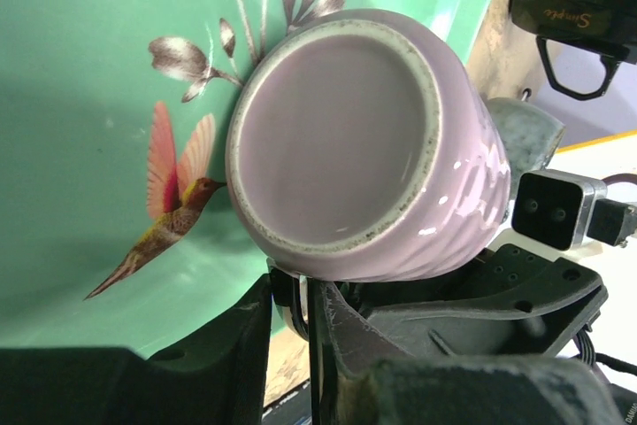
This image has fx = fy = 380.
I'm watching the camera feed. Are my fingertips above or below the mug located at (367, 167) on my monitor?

Below.

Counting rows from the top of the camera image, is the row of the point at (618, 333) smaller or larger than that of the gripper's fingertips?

Larger.

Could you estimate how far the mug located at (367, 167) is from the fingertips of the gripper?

Approx. 5.4 cm.

